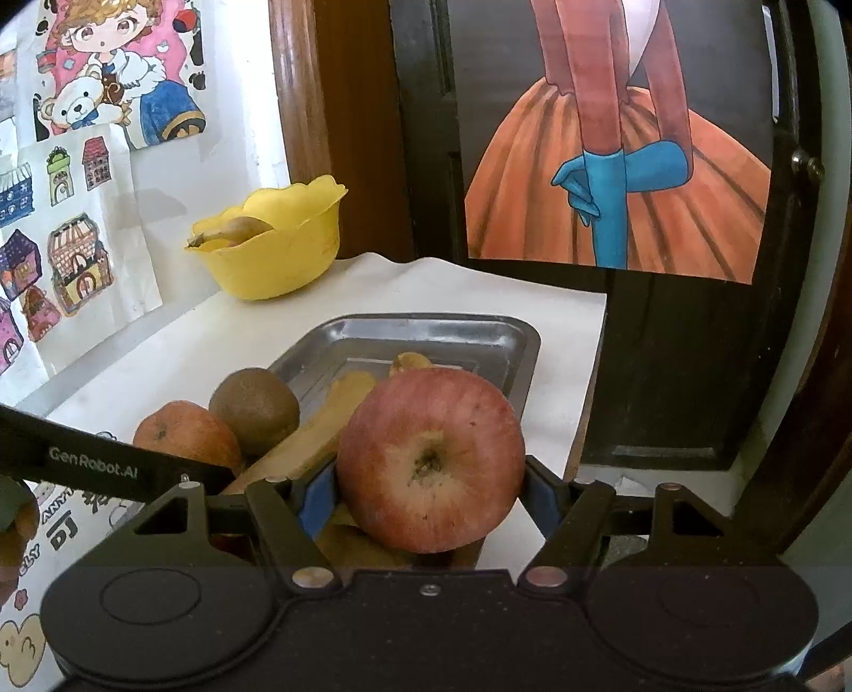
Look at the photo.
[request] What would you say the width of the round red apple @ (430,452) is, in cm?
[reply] 5.8 cm
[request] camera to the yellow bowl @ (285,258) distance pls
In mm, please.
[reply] 411 mm
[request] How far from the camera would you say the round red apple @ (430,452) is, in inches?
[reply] 4.5 in
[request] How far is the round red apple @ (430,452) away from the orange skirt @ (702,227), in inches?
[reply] 29.8 in
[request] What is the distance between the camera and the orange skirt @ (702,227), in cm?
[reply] 58.7 cm
